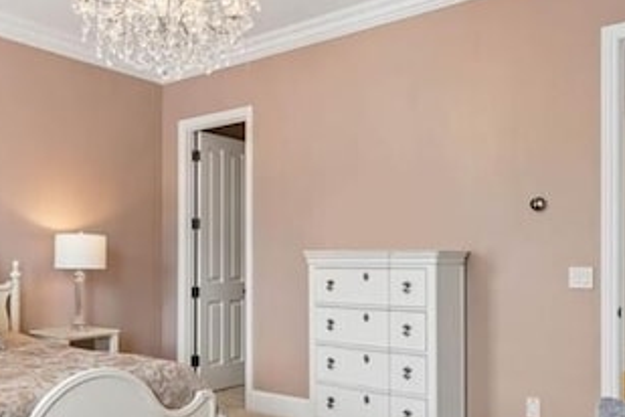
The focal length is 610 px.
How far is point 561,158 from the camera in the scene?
3.54 meters

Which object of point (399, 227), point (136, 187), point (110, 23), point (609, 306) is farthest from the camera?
point (136, 187)

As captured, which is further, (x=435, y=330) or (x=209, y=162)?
(x=209, y=162)

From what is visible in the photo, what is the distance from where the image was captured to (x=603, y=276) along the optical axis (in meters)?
3.34

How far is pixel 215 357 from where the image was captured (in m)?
5.18

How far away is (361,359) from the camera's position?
11.9 ft

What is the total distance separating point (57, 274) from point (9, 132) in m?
1.06

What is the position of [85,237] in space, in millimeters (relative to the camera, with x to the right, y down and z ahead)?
(-1583, 203, 4050)

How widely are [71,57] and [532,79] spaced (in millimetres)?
3148

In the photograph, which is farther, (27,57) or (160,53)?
(27,57)

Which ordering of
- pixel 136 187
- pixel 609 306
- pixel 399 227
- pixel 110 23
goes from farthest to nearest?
pixel 136 187 → pixel 399 227 → pixel 609 306 → pixel 110 23

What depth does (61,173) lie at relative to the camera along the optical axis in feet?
14.4

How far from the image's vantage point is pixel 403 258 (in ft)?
11.5

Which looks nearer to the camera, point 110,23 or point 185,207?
point 110,23

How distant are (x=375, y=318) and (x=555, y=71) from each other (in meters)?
1.65

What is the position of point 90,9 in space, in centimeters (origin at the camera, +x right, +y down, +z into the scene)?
(-91, -80, 246)

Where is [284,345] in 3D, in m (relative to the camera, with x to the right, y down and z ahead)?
(-0.22, 1.02, 4.43)

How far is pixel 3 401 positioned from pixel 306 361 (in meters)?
2.59

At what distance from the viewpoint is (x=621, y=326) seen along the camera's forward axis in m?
3.32

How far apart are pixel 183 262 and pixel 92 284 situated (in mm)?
812

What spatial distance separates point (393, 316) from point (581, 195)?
116 cm

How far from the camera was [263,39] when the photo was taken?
463 cm

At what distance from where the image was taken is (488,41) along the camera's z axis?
384cm
